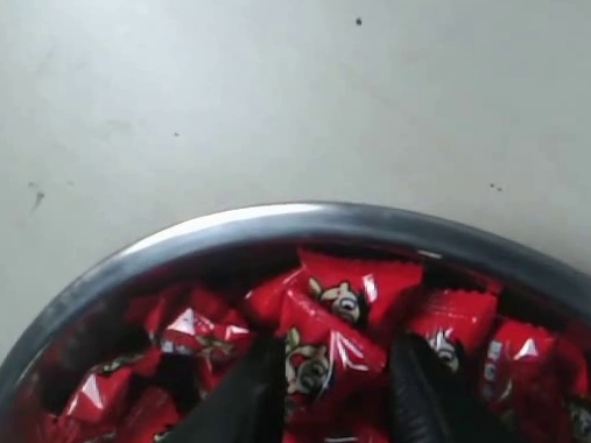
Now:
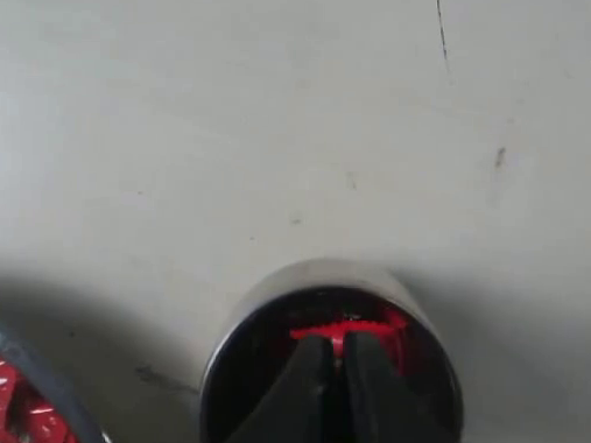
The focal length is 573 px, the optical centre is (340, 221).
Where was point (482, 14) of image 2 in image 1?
out of view
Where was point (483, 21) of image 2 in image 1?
out of view
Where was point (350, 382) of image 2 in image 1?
on the gripper
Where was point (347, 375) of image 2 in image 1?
on the gripper
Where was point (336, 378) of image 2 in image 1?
on the gripper
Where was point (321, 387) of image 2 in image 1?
on the gripper
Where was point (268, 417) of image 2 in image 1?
on the gripper
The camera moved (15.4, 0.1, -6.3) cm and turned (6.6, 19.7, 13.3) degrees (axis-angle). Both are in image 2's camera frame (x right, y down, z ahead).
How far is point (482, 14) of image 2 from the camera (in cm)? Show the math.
Match in image 1: out of view, so can't triangulate
Estimated depth ≈ 22.2 cm
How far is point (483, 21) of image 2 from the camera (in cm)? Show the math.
Match in image 1: out of view, so can't triangulate
Estimated depth ≈ 22.2 cm
